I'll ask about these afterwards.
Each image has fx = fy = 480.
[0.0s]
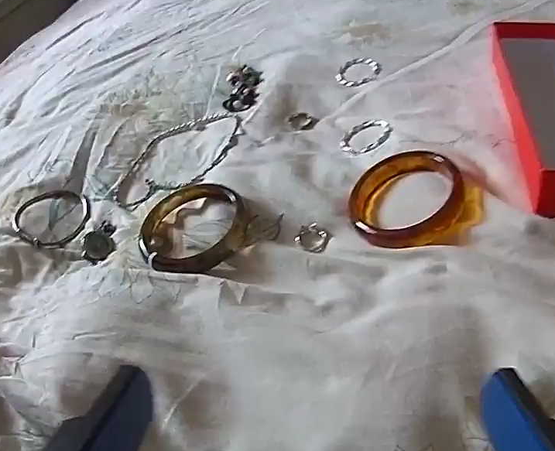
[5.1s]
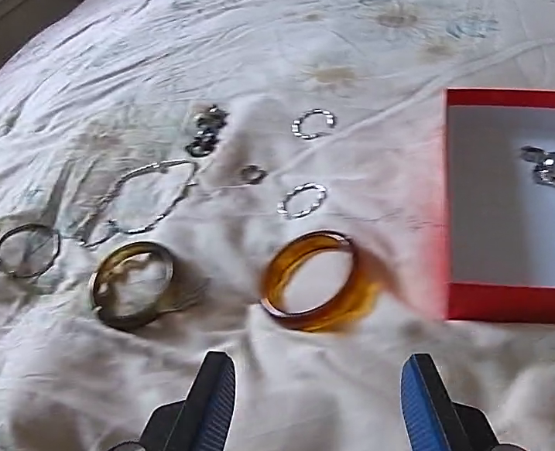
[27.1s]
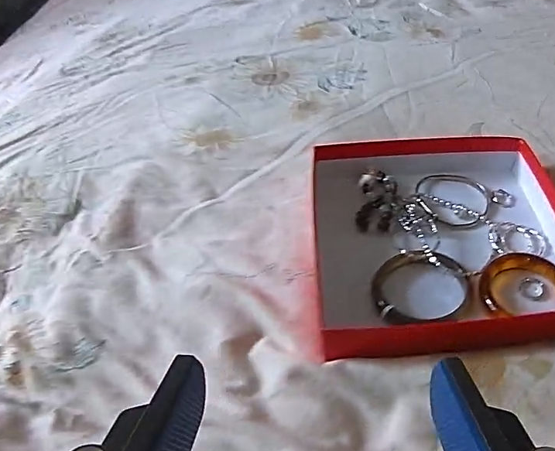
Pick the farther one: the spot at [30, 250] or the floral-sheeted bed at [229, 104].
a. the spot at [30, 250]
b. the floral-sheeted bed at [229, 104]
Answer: b.
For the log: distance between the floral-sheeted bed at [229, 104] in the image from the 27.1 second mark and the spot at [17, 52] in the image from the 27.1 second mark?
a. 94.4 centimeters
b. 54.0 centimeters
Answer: a.
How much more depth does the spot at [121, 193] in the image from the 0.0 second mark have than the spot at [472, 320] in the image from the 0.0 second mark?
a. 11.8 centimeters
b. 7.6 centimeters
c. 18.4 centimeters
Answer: c.
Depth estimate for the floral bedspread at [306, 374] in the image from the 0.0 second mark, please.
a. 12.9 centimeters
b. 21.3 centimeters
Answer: b.
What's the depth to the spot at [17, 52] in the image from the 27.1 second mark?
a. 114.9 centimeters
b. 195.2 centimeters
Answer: a.
